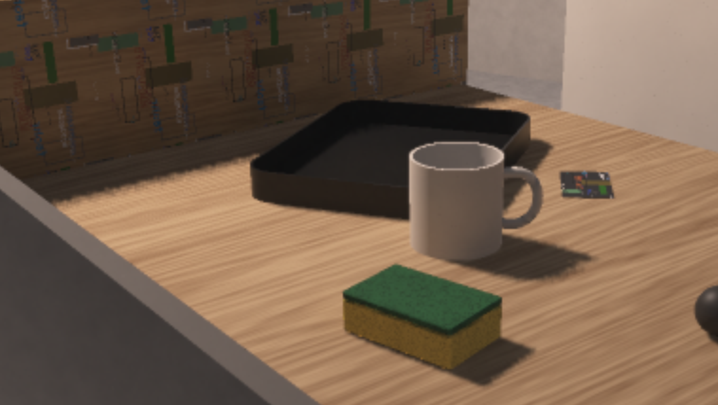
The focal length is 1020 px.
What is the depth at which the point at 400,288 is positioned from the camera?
2.625 ft

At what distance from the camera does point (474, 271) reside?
0.911m

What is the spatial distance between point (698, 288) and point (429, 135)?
1.644ft

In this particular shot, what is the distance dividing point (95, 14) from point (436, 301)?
62.4 centimetres

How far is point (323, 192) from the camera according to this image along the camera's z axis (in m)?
1.060

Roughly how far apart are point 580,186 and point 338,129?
13.98 inches

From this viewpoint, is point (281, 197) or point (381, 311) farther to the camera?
point (281, 197)

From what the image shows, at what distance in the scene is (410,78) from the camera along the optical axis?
1.495 metres

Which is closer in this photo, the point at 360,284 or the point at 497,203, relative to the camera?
the point at 360,284

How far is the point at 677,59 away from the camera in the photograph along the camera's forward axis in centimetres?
152.4

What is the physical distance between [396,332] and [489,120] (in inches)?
22.77

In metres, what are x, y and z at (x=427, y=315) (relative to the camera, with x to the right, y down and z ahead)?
(0.051, 0.084, 0.756)

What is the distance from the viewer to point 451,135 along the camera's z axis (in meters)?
1.296

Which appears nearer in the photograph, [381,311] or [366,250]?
[381,311]

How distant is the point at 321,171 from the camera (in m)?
1.176

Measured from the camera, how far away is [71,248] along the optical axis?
0.718 meters

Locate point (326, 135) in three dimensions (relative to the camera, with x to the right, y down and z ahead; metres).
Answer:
(-0.041, -0.085, 1.298)
